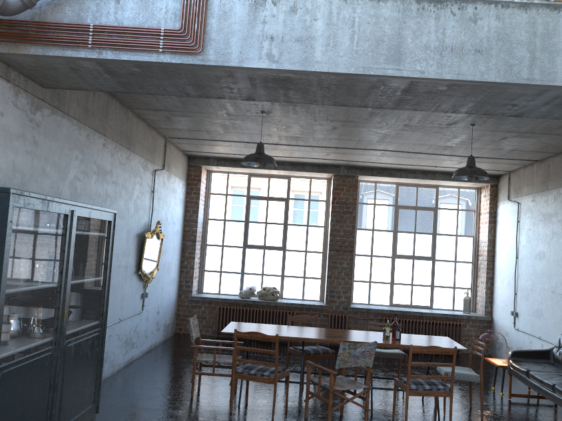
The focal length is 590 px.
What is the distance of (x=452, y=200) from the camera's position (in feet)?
44.8

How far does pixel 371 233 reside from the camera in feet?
46.9

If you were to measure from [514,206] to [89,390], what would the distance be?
8.89 metres

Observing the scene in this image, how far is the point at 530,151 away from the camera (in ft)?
32.2

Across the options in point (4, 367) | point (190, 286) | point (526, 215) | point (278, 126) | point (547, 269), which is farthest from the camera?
point (190, 286)

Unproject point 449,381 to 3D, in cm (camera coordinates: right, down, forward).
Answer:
(278, 281, 968)

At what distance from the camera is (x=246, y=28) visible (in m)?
4.74

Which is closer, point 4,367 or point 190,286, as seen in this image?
point 4,367

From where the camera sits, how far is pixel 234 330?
764 centimetres

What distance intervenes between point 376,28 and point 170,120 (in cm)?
532

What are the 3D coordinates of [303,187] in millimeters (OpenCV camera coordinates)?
(524, -546, 13807)

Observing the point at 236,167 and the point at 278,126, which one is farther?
the point at 236,167

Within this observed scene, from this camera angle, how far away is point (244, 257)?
1374cm

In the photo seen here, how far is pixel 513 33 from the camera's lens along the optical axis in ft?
15.3

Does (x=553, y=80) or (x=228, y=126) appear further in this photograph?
(x=228, y=126)

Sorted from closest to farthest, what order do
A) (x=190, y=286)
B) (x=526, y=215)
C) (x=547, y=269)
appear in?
1. (x=547, y=269)
2. (x=526, y=215)
3. (x=190, y=286)

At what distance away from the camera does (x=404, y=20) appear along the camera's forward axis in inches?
185

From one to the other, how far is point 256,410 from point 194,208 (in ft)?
21.4

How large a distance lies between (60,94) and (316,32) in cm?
307

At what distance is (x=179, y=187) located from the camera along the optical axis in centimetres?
1237

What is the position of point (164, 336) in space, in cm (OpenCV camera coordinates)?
(-233, 252, 1188)

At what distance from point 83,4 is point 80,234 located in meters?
2.09

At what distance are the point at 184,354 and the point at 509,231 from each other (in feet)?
22.5
